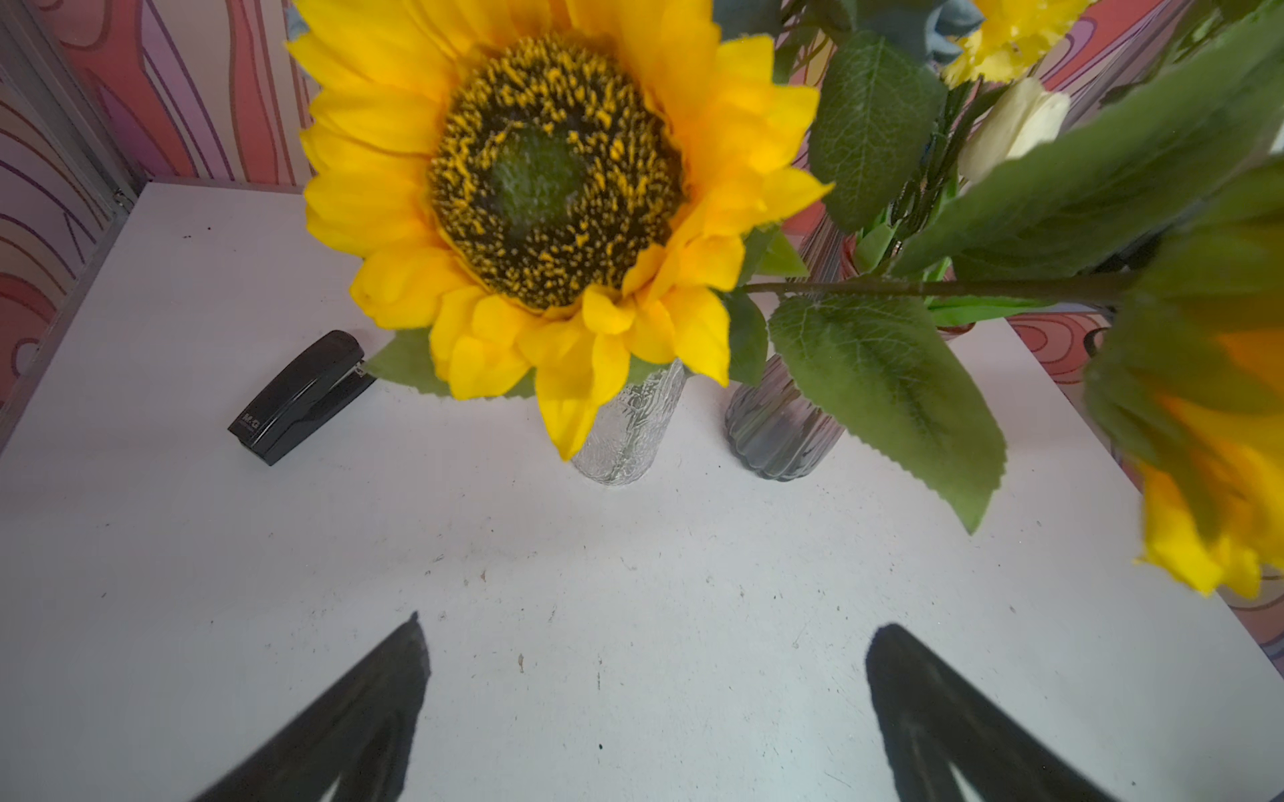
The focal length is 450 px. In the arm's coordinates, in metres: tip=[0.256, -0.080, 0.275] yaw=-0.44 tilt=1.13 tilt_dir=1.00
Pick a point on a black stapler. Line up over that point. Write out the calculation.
Black stapler: at (299, 396)
Where the gripper would land: (539, 721)
Gap right in the picture ≈ -0.205 m
Gap up in the picture ≈ 0.183 m
Picture right, in the arm's axes = (cos(yaw), sin(yaw)) = (cos(-0.44), sin(-0.44)) = (0.905, -0.426)
Picture up, in the arm's axes = (-sin(yaw), cos(yaw)) = (0.426, 0.905)
Move = gap right · picture right + gap up · picture up = -0.205 · (0.905, -0.426) + 0.183 · (0.426, 0.905) = (-0.108, 0.253) m
New position = tip + move = (0.256, -0.080) + (-0.108, 0.253) = (0.148, 0.173) m
Distance to move = √((-0.108)² + 0.253²) = 0.275 m
Lined up before the move (within 0.02 m)? 0.275 ≥ 0.02, so no
